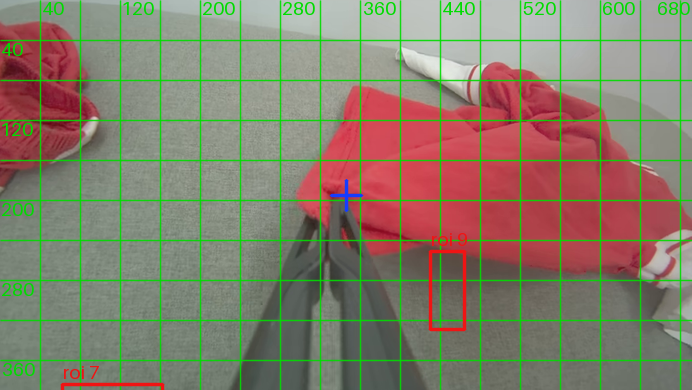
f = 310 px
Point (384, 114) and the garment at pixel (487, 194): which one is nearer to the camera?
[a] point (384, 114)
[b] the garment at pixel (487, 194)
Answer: [b] the garment at pixel (487, 194)
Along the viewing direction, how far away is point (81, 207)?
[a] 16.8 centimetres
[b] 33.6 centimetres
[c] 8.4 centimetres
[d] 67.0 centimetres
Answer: [a] 16.8 centimetres
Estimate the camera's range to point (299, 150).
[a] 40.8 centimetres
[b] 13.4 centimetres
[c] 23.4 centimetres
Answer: [c] 23.4 centimetres
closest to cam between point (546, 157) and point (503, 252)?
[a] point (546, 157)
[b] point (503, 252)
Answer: [b] point (503, 252)
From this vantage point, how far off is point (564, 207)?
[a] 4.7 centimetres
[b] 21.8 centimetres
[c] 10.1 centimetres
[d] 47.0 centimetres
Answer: [b] 21.8 centimetres
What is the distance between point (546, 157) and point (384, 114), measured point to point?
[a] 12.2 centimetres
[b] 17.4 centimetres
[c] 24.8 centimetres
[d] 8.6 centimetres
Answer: [a] 12.2 centimetres
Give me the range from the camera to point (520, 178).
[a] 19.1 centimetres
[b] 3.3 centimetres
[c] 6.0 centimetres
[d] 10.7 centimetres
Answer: [a] 19.1 centimetres
